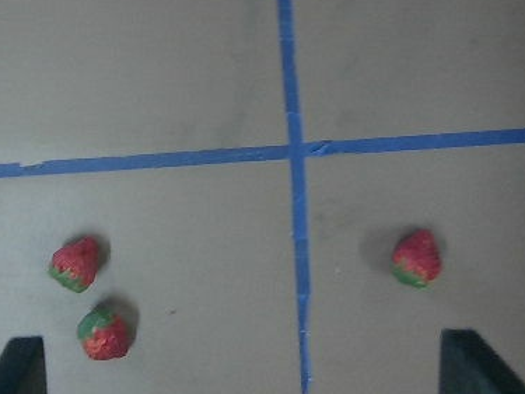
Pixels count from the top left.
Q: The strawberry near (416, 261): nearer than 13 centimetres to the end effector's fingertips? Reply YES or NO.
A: NO
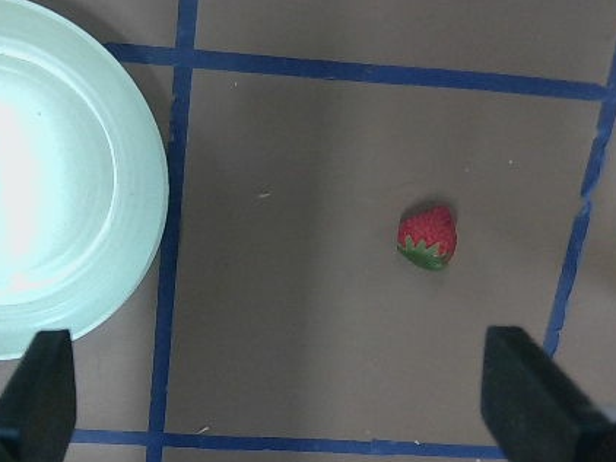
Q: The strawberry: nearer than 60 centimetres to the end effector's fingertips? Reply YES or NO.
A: YES
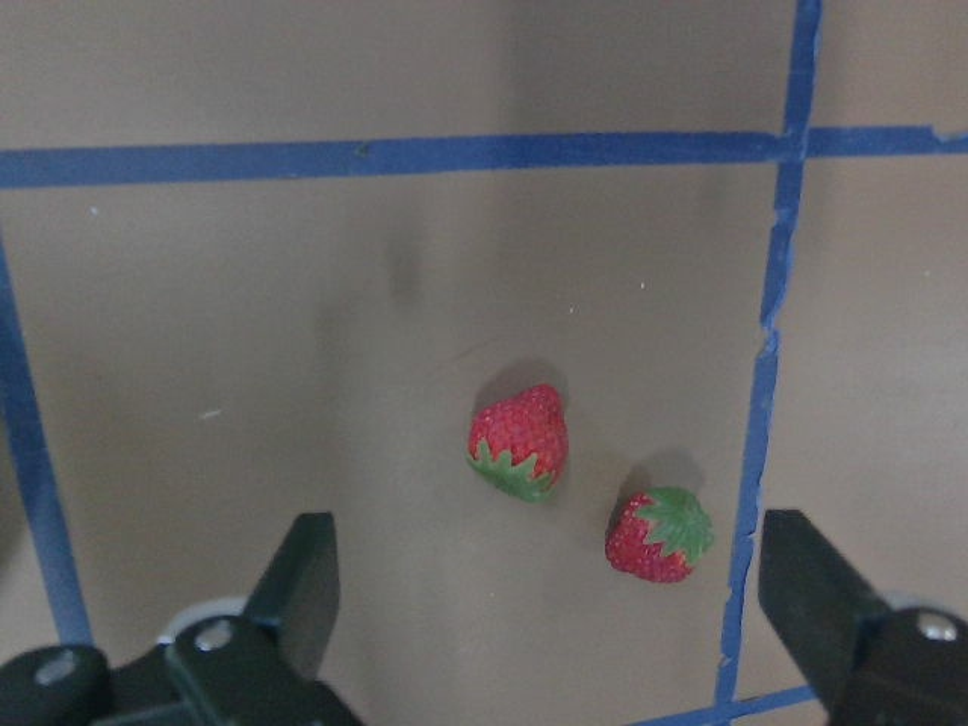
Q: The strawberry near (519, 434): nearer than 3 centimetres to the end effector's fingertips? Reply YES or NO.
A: NO
